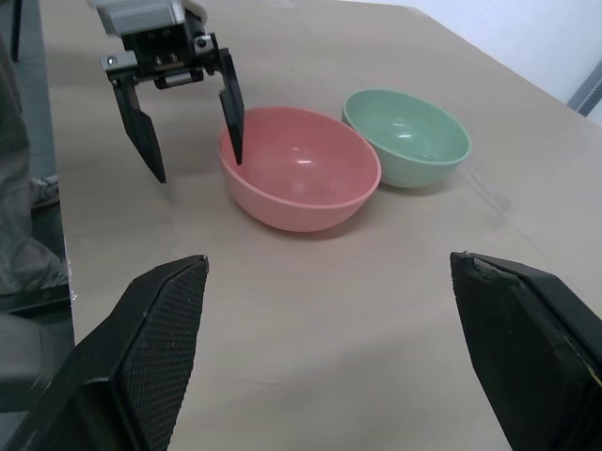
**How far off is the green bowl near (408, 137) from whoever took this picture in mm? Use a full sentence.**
Seen from the camera, the green bowl near (408, 137) lies at a depth of 415 millimeters.

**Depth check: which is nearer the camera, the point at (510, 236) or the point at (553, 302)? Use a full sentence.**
Depth-wise, of the point at (510, 236) and the point at (553, 302), the nearer is the point at (553, 302).

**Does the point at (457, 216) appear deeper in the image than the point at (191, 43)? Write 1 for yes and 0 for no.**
1

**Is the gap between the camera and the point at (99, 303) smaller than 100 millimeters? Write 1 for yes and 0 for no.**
0

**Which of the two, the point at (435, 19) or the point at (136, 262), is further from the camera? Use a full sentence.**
In this photo, of the point at (435, 19) and the point at (136, 262), the more distant one is the point at (435, 19).

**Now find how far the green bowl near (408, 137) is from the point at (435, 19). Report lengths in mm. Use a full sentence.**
Measured point to point, the point at (435, 19) and the green bowl near (408, 137) are 614 millimeters apart.

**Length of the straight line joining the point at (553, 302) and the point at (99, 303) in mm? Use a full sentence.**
As the crow flies, the point at (553, 302) to the point at (99, 303) is 242 millimeters.

